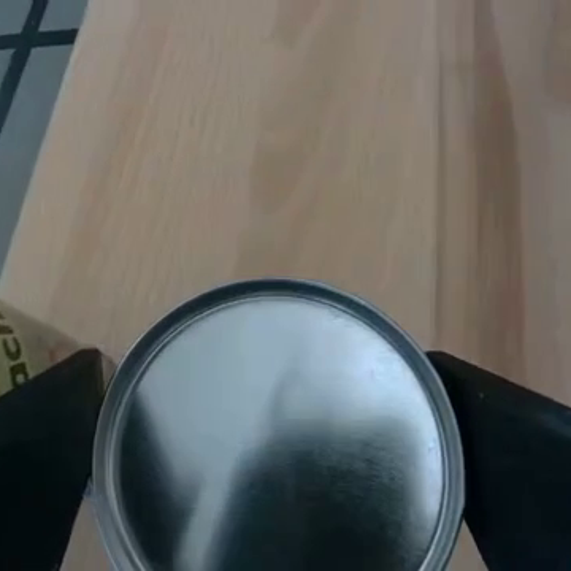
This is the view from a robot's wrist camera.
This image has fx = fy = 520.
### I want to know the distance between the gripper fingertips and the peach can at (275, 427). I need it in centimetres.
Approx. 2 cm

